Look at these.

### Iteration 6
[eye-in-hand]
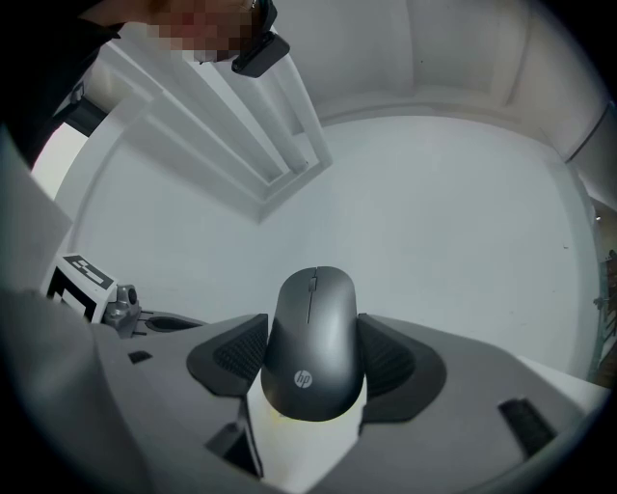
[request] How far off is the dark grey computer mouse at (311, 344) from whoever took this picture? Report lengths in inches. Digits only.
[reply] 2.8
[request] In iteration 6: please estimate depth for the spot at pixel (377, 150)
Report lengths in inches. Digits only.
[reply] 33.3

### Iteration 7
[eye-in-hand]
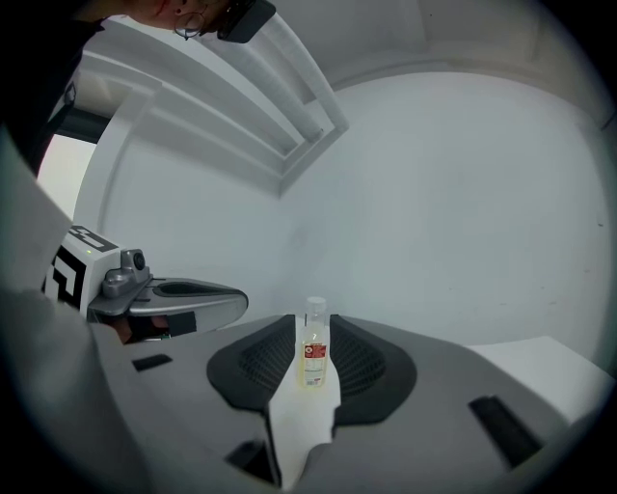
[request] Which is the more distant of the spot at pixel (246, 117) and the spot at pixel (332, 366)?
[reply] spot at pixel (246, 117)
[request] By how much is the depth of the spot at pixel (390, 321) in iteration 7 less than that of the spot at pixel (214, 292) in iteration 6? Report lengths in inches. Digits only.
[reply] 5.7
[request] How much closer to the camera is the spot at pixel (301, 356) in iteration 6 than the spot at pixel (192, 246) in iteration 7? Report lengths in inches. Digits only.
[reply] 21.0
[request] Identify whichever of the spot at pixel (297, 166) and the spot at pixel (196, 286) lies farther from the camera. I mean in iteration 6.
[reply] spot at pixel (297, 166)
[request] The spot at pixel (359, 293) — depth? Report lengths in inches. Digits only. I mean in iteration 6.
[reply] 26.3
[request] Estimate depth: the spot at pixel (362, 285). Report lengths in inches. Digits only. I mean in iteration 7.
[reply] 26.6
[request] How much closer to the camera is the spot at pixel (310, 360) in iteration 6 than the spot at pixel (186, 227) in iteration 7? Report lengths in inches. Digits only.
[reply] 20.2
